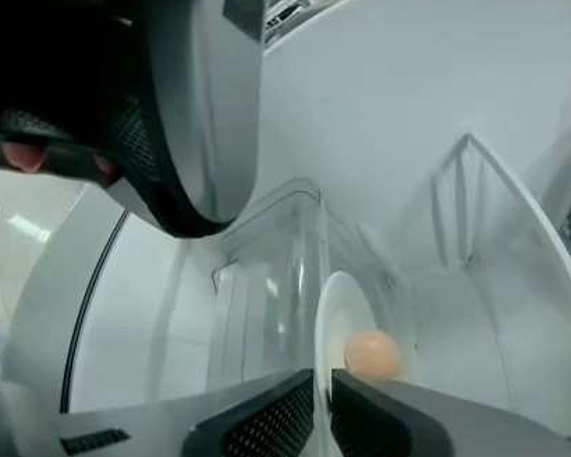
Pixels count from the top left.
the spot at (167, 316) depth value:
0.193 m
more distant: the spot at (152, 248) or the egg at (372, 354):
the spot at (152, 248)
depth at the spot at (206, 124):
0.054 m
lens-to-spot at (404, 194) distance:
0.229 m
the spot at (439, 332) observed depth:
0.287 m
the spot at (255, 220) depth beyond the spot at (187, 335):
0.063 m
